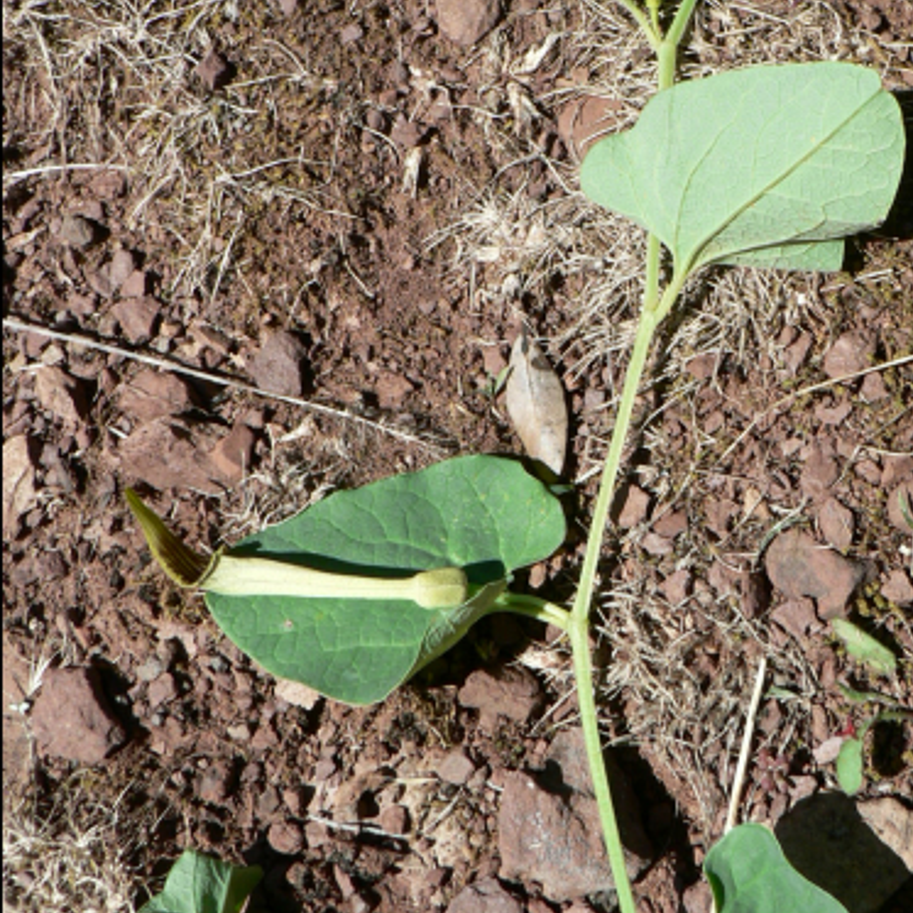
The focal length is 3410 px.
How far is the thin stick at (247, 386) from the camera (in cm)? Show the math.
Edges: (2, 318), (441, 444)
Real size ≈ 6.2 cm
Size in the image = √((441 − 2)² + (444 − 318)²) = 457 px
Distance from the camera = focal length × real size / size in the image = 3410 × 6.2 / 457 = 46.3 cm
